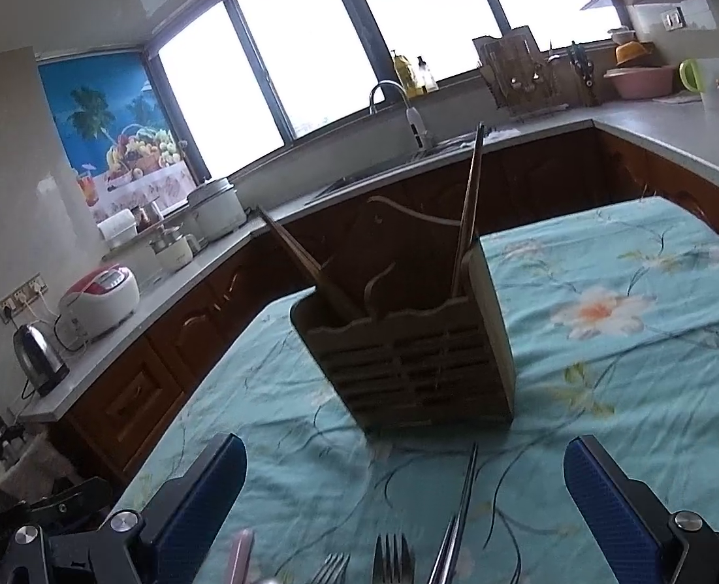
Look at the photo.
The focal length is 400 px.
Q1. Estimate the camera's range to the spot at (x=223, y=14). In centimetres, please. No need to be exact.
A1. I'd say 177 cm.

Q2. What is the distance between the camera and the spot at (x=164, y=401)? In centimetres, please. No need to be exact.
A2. It's about 107 cm away.

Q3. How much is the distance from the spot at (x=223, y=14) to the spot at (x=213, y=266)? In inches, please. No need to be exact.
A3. It comes to 60 in.

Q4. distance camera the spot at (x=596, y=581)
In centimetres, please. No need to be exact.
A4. About 14 cm.

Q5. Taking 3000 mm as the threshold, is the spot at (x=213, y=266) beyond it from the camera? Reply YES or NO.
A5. NO.

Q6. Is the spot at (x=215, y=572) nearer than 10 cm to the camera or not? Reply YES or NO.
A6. NO.

